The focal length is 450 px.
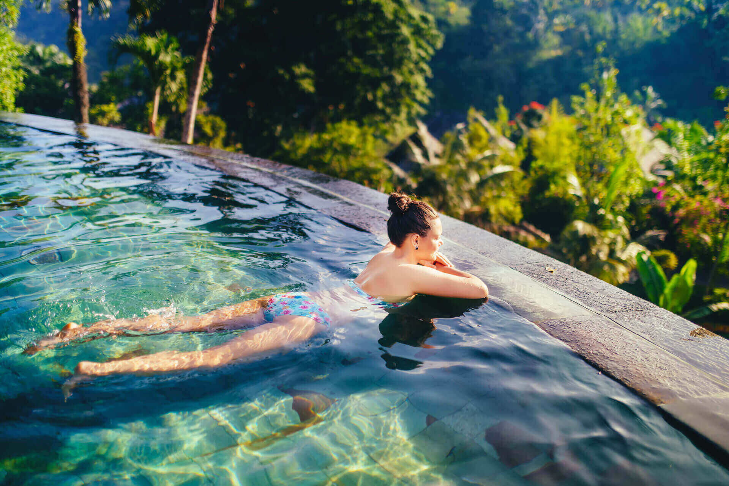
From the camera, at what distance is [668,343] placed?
9.52 feet

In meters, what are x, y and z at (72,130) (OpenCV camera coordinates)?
(-6.56, -2.53, 10.02)

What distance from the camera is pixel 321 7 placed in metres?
19.1

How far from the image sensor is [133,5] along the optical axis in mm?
12766

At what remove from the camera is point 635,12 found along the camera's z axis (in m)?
64.1

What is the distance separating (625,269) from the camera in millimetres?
7930

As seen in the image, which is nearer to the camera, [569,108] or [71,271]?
[71,271]

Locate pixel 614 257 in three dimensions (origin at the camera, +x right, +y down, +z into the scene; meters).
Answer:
(4.64, 0.27, 8.27)

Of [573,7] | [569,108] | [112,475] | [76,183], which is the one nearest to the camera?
[112,475]

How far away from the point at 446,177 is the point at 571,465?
9159mm

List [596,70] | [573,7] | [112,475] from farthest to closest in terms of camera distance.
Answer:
[573,7] > [596,70] > [112,475]

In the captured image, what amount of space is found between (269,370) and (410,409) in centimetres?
88

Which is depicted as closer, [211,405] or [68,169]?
[211,405]

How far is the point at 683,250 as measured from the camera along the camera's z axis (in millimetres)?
9359

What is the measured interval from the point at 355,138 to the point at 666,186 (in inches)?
281

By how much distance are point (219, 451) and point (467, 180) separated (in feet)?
31.4

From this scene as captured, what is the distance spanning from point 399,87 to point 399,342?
19.7m

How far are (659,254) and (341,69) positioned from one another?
595 inches

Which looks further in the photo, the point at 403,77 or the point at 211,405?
the point at 403,77

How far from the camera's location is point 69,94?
83.9ft

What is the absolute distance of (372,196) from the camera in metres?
6.44

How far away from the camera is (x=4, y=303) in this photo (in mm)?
3217

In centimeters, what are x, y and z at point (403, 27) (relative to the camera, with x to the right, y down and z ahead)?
(172, -941, 1950)
